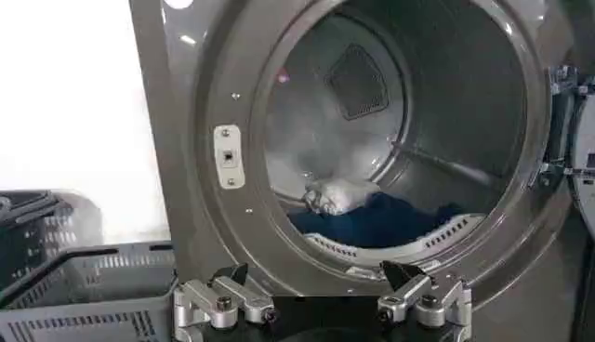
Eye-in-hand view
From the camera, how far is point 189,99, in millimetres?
202 millimetres.
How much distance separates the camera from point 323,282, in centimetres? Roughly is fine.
25 centimetres.
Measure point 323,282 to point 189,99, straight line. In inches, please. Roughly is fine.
7 inches.
